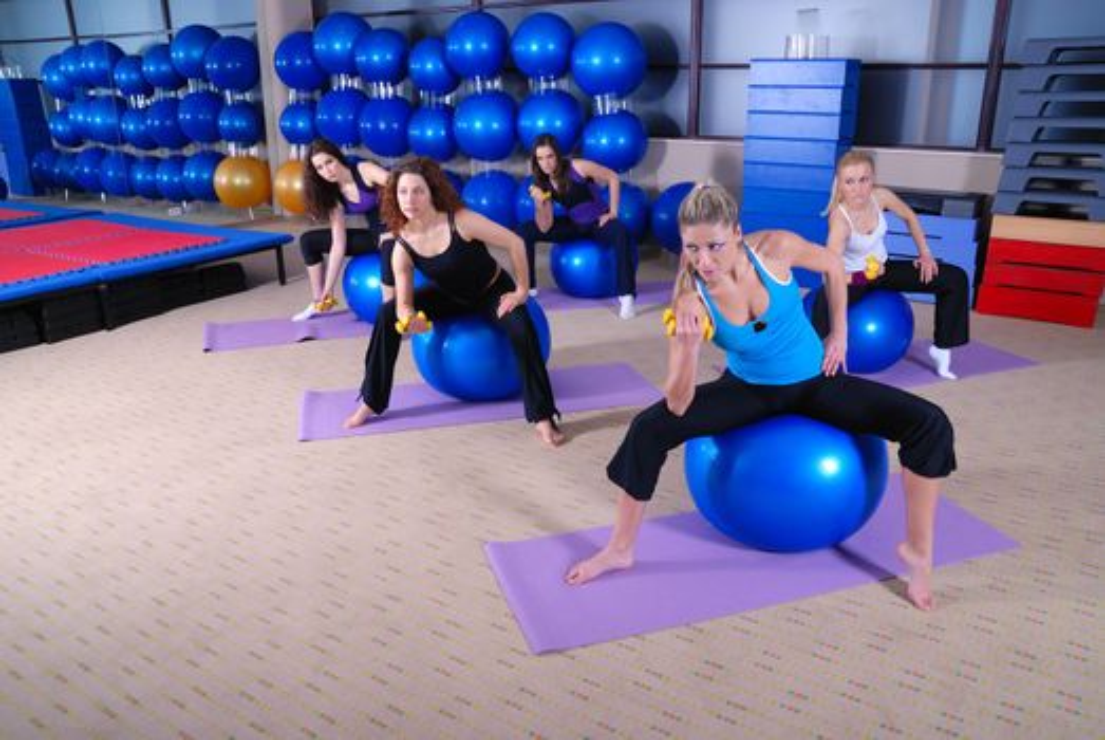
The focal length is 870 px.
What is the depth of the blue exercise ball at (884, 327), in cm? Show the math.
Edge pixels: (878, 290), (878, 372)
True size ≈ 31.7 cm
Size in the image = 372 - 290 = 82 px
Depth = focal length × true size / size in the image = 870 × 31.7 / 82 = 336.3 cm
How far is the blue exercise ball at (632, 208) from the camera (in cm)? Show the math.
Edge pixels: (639, 186), (635, 240)
True size ≈ 32.8 cm
Size in the image = √((639 - 635)² + (240 - 186)²) = 54 px
Depth = focal length × true size / size in the image = 870 × 32.8 / 54 = 528.4 cm
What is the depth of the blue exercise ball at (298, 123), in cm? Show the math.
Edge pixels: (298, 100), (298, 145)
True size ≈ 33.7 cm
Size in the image = 145 - 100 = 45 px
Depth = focal length × true size / size in the image = 870 × 33.7 / 45 = 651.5 cm
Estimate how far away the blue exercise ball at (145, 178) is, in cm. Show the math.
Edge pixels: (145, 156), (145, 198)
True size ≈ 37.4 cm
Size in the image = 198 - 156 = 42 px
Depth = focal length × true size / size in the image = 870 × 37.4 / 42 = 774.7 cm
